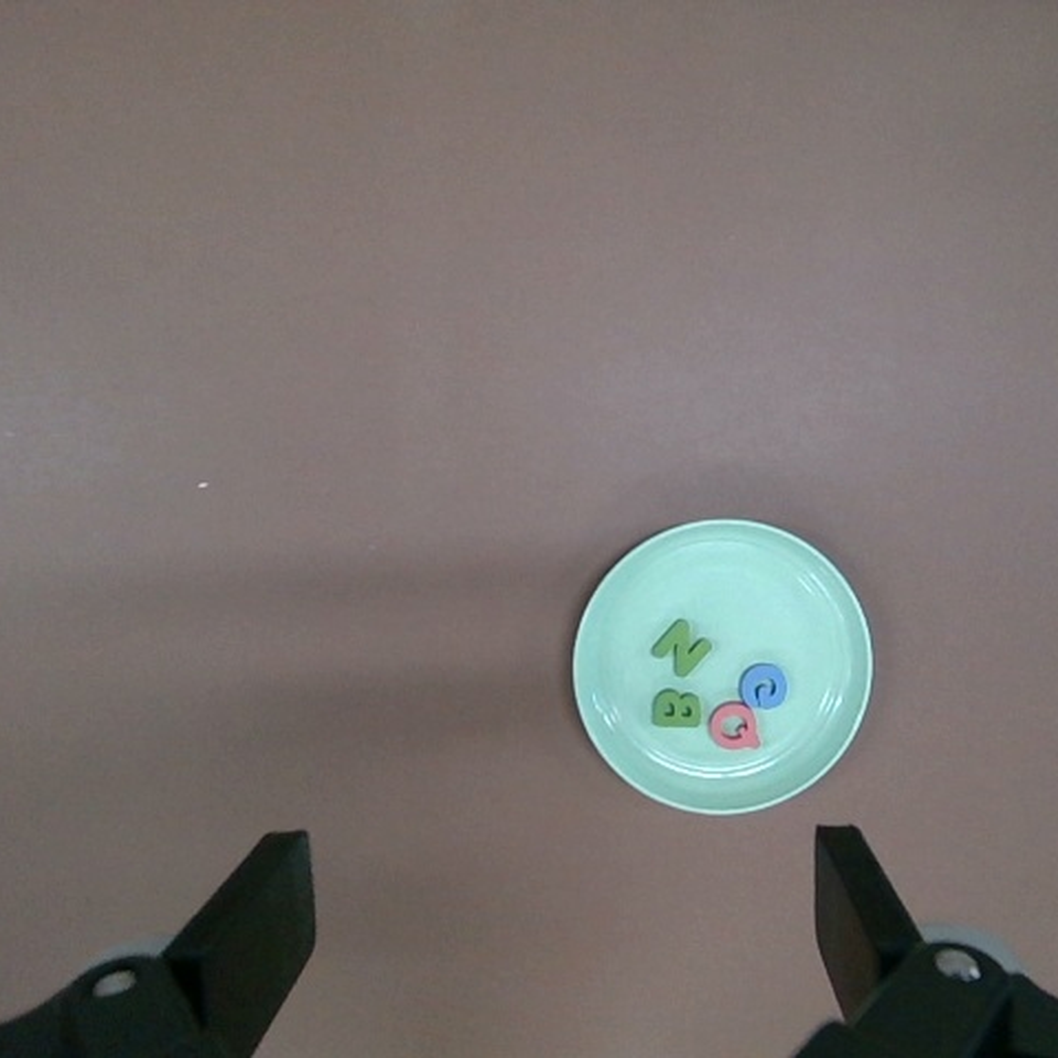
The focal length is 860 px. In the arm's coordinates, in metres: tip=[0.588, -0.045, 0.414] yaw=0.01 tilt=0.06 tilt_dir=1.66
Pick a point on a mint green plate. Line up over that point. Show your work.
Mint green plate: pixel (750, 589)
Going straight down, the gripper lands at: (600, 590)
Gap right in the image ≈ 0.100 m
Gap up in the image ≈ -0.003 m
Image right, in the arm's axes = (cos(yaw), sin(yaw)) = (cos(0.01), sin(0.01)) = (1.000, 0.010)
Image up, in the arm's axes = (-sin(yaw), cos(yaw)) = (-0.010, 1.000)
Move = gap right × image right + gap up × image up = 0.100 × (1.000, 0.010) + (-0.003) × (-0.010, 1.000) = (0.100, -0.002) m
Goal = tip + move = (0.588, -0.045) + (0.100, -0.002) = (0.688, -0.047) m
Length of the move = √(0.100² + (-0.002)²) = 0.100 m
Lined up to begin with (within 0.02 m)? 0.100 ≥ 0.02, so no
